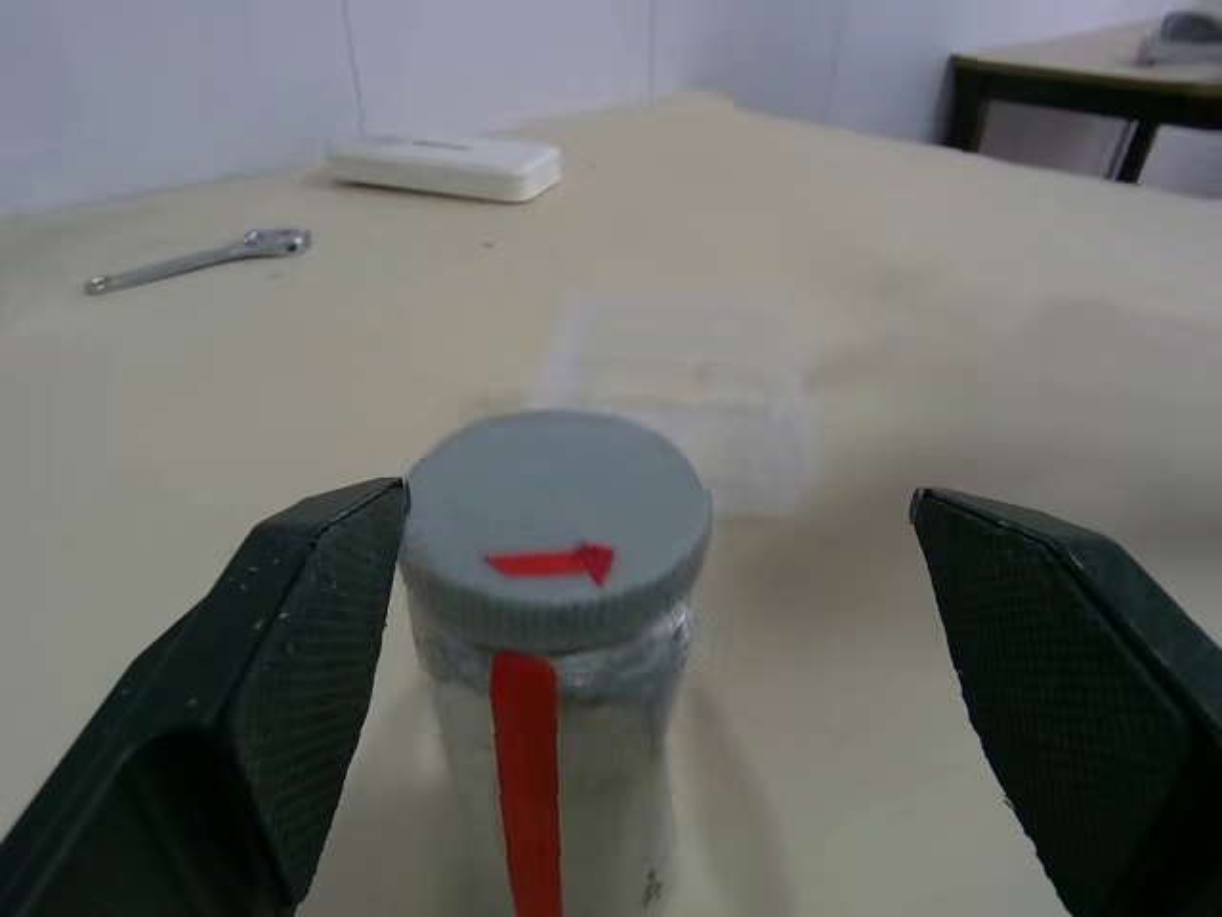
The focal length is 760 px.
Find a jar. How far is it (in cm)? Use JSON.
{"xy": [550, 652], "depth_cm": 9.3}
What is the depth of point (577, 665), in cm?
9.4
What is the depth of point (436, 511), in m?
0.102
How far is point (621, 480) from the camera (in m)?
0.111
